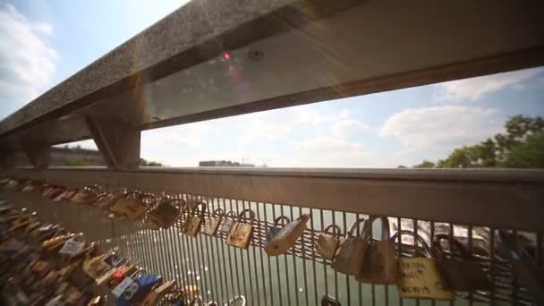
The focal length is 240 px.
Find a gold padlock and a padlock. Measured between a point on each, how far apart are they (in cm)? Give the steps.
Gold padlock: at (420, 275), depth ≈ 22.3 cm
Padlock: at (379, 257), depth ≈ 24.5 cm
Difference across the image ≈ 3.0 cm
Depth difference = 24.5 - 22.3 = 2.2 cm
Distance = √(difference across the image² + depth difference²) = √(3.0² + 2.2²) = 3.7 cm
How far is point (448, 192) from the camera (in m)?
0.232
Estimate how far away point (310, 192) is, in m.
0.308
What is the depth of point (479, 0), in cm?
17.2
